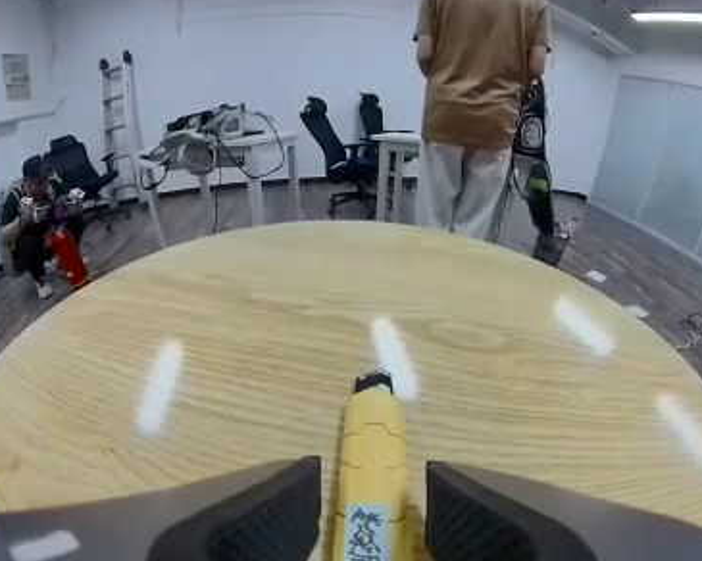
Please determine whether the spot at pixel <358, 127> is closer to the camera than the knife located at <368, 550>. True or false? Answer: False
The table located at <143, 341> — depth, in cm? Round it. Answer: That's 19 centimeters.
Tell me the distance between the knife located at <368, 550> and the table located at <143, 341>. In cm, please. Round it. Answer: About 20 centimeters, straight-line.
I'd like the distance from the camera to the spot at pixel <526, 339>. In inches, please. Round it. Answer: Depth: 7 inches.
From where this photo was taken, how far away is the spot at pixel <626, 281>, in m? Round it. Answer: Approximately 1.61 meters.
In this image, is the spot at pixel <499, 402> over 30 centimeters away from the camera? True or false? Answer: False
